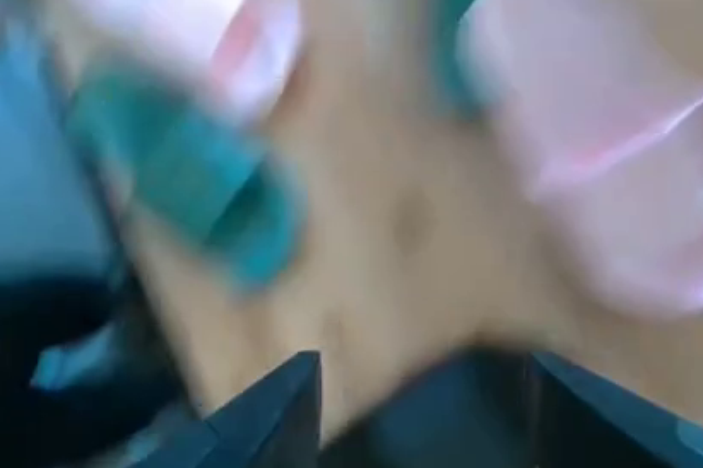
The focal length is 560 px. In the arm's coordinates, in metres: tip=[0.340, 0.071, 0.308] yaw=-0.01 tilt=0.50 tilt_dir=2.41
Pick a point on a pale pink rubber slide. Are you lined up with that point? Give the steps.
Pale pink rubber slide: pixel (608, 122)
Where the gripper would land: (558, 290)
Error right in the picture ~ 0.033 m
Error up in the picture ~ 0.118 m
Picture right, in the arm's axes = (cos(yaw), sin(yaw)) = (cos(-0.01), sin(-0.01)) = (1.000, -0.010)
Picture up, in the arm's axes = (-sin(yaw), cos(yaw)) = (0.010, 1.000)
Move = error right * picture right + error up * picture up = 0.033 * (1.000, -0.010) + 0.118 * (0.010, 1.000) = (0.034, 0.118) m
New position = tip + move = (0.340, 0.071) + (0.034, 0.118) = (0.374, 0.189) m
Distance to move = sqrt(0.034**2 + 0.118**2) = 0.123 m
Lined up (within 0.02 m)? 0.123 >= 0.02, so no
